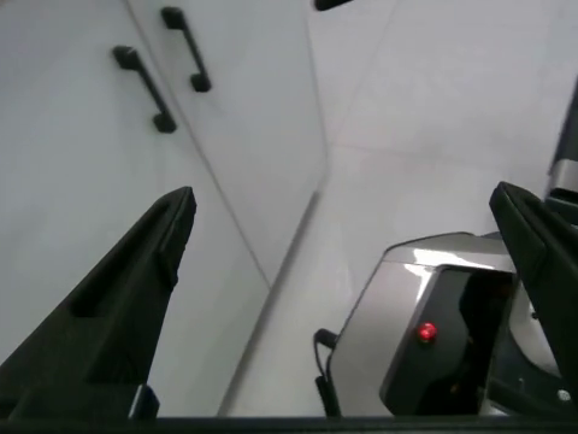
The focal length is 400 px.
Would you say the spot at pixel column 174, row 56 or the spot at pixel column 436, row 123 is farther from the camera? Answer: The spot at pixel column 436, row 123
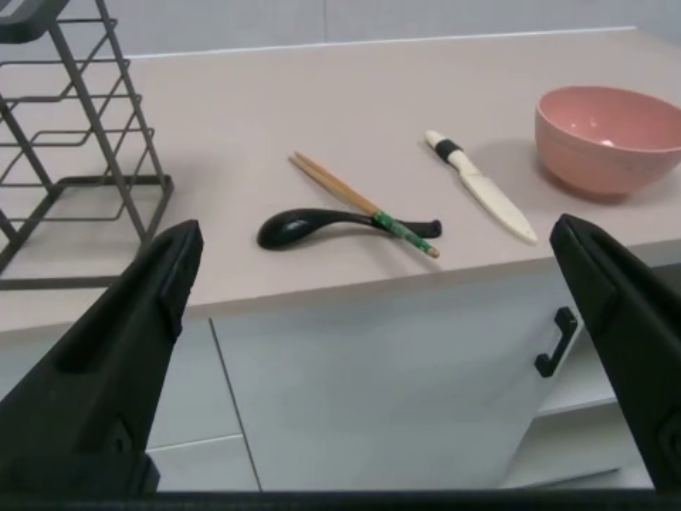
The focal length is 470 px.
Would you say the spot at pixel column 308, row 105 or the spot at pixel column 666, row 152 is farther from the camera? Answer: The spot at pixel column 308, row 105
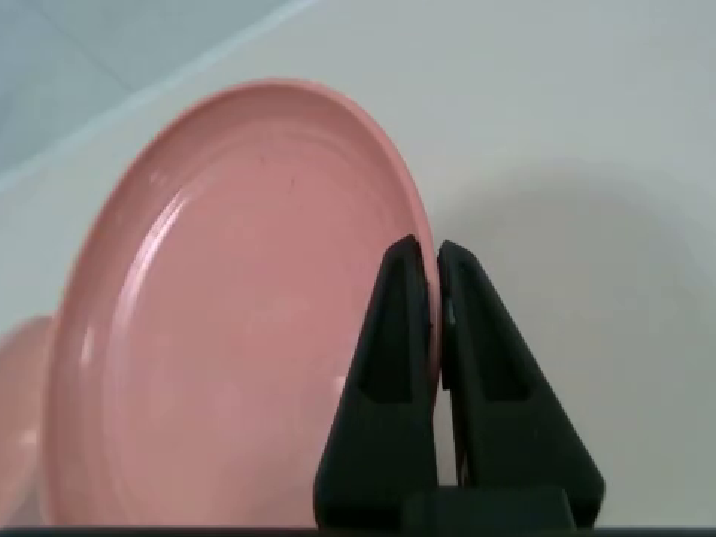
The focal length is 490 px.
Would you say the spot at pixel column 657, row 355 or the spot at pixel column 448, row 224 is farther from the camera? Answer: The spot at pixel column 448, row 224
